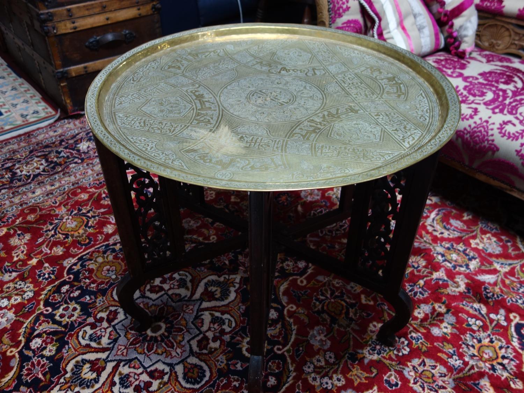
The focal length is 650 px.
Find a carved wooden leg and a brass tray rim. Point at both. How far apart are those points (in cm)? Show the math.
Carved wooden leg: pixel (384, 241), depth ≈ 117.1 cm
Brass tray rim: pixel (297, 185), depth ≈ 91.1 cm
Gap across the image ≈ 19.6 cm
Depth gap = 117.1 - 91.1 = 26.0 cm
Total distance = sqrt(gap across the image^2 + depth gap^2) = sqrt(19.6^2 + 26.0^2) = 32.6 cm
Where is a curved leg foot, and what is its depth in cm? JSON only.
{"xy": [397, 319], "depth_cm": 119.1}
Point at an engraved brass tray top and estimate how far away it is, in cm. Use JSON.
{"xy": [272, 107], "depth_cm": 108.8}
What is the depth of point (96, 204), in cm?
157.1
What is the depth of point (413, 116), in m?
1.06
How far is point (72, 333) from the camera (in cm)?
123.3
